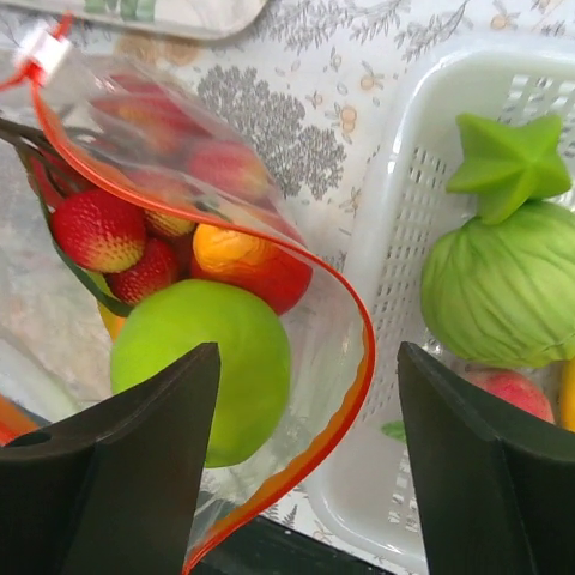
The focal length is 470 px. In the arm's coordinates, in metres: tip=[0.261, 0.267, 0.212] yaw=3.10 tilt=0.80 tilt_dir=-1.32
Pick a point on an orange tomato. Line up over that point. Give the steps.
Orange tomato: pixel (248, 262)
Going straight down, the gripper lands at: (363, 310)
Gap right in the picture ≈ -0.040 m
Gap up in the picture ≈ 0.026 m
Picture right, in the arm's axes = (cos(yaw), sin(yaw)) = (cos(3.10), sin(3.10)) = (-0.999, 0.042)
Picture up, in the arm's axes = (-sin(yaw), cos(yaw)) = (-0.042, -0.999)
Move = gap right * picture right + gap up * picture up = -0.040 * (-0.999, 0.042) + 0.026 * (-0.042, -0.999) = (0.039, -0.028) m
Target = tip + move = (0.261, 0.267) + (0.039, -0.028) = (0.300, 0.239) m
Length of the move = sqrt(0.039^2 + (-0.028)^2) = 0.048 m
Lined up to begin with (within 0.02 m)? 0.048 >= 0.02, so no
